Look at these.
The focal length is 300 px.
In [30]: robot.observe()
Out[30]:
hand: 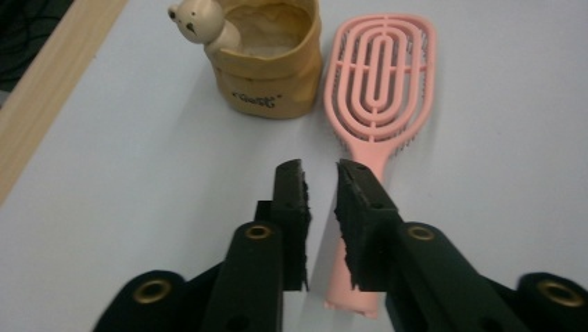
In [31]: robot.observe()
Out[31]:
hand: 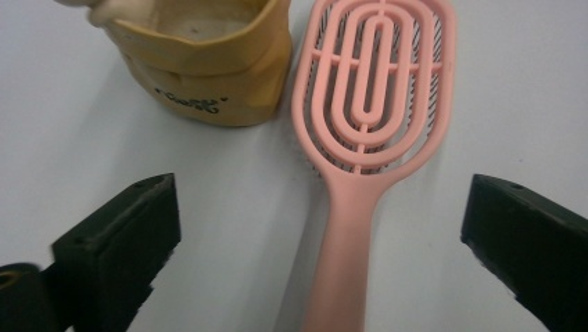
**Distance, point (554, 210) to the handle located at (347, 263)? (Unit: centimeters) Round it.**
8 cm

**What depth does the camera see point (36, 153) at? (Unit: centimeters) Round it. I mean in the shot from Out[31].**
18 cm

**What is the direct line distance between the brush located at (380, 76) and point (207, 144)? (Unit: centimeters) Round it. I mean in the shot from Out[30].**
15 cm

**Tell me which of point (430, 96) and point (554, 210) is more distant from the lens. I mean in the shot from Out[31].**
Point (430, 96)

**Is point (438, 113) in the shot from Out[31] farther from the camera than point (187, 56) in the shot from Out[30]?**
No

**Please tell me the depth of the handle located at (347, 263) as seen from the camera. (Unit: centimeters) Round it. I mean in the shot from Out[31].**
13 cm

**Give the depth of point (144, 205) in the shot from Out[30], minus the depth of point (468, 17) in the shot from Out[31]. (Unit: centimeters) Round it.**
4 cm

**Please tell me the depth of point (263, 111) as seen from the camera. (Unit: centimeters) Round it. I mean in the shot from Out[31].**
16 cm

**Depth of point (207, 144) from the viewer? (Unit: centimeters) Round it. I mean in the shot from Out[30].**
25 cm

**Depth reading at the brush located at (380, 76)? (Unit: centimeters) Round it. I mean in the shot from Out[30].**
22 cm

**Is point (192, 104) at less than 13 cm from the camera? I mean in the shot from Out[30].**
No

